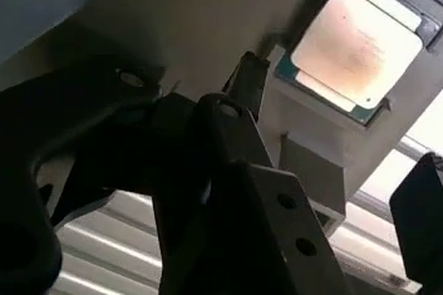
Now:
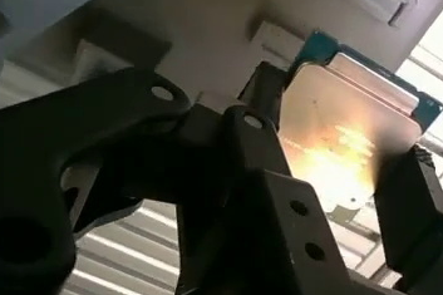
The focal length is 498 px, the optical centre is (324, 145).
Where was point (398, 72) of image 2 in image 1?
[432, 103]
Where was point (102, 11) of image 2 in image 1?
[86, 31]
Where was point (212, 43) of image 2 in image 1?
[215, 68]
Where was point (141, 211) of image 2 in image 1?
[132, 252]
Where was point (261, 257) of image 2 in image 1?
on the gripper
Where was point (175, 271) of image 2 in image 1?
out of view
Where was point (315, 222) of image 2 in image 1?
on the gripper
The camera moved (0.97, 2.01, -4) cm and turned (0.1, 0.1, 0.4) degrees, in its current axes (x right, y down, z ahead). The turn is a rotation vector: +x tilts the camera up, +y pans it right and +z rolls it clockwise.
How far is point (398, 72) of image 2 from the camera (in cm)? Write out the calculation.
Match in image 1: (432, 103)
Lens distortion: small
With the camera's turn undone = (432, 103) rotated by (-0.1, -0.1, -0.4) degrees = (431, 103)
Shift in x = 431 - 398 = 33 px
Pixels from centre = 431 - 324 = 107 px
Depth = (focal length · move right - pixels from centre · move ahead) / shift = (498 · 0.97 - 107 · (-4)) / 33 = (483.06 - (-428)) / 33 = 911.06 / 33 = 27.6 cm
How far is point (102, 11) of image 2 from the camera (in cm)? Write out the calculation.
Match in image 1: (86, 31)
Lens distortion: small
With the camera's turn undone = (86, 31) rotated by (-0.1, -0.1, -0.4) degrees = (84, 33)
Shift in y = 33 - 11 = 22 px
Pixels from centre = 33 - 145 = -112 px
Depth = (focal length · move down - pixels from centre · move ahead) / shift = (498 · 2.01 - (-112) · (-4)) / 22 = (1000.98 - 448) / 22 = 552.98 / 22 = 25.1 cm
